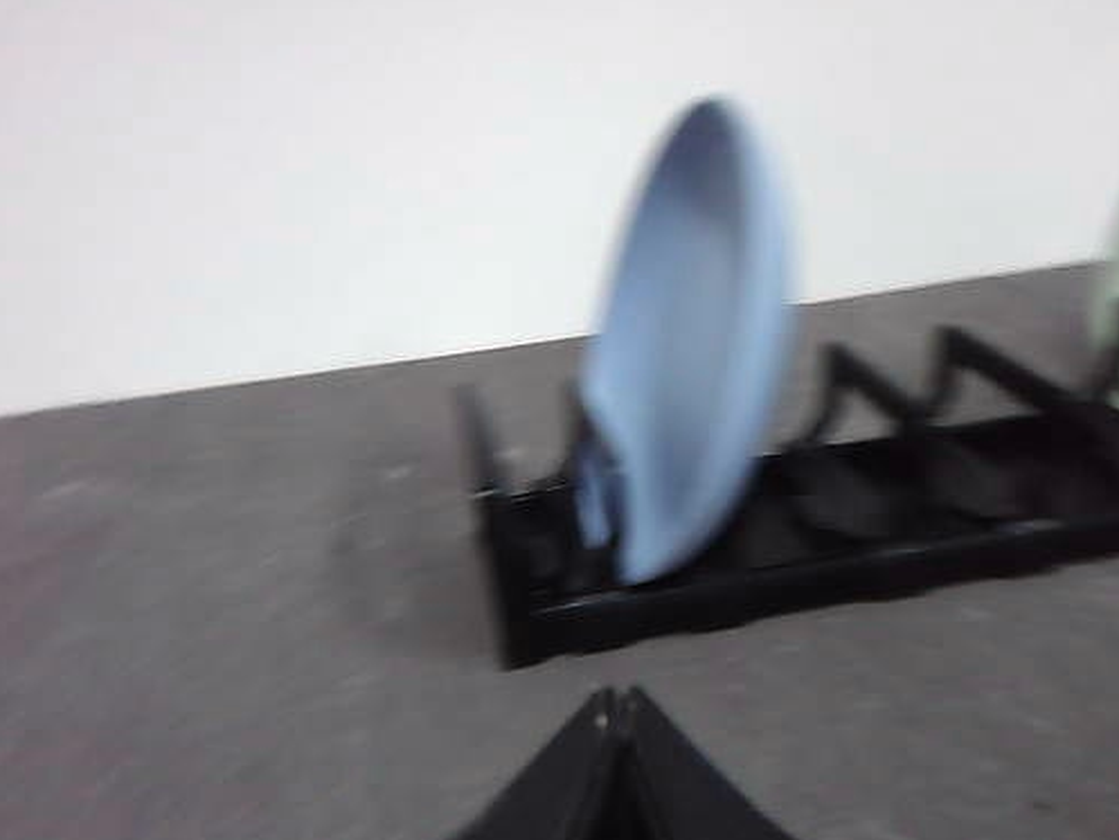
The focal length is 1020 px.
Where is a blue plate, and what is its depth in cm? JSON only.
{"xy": [692, 345], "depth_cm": 44.8}
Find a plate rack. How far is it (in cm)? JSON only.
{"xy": [872, 525], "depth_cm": 43.3}
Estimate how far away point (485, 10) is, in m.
0.650
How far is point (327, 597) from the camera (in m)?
0.457
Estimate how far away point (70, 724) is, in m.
0.388
